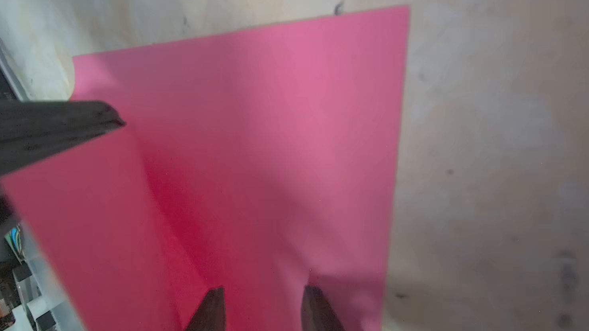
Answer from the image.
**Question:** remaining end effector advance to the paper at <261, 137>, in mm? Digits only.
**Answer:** 13

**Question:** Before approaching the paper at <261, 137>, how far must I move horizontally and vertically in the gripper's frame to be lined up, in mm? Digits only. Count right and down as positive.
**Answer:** -2, -51

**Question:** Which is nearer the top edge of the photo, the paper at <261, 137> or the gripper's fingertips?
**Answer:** the paper at <261, 137>

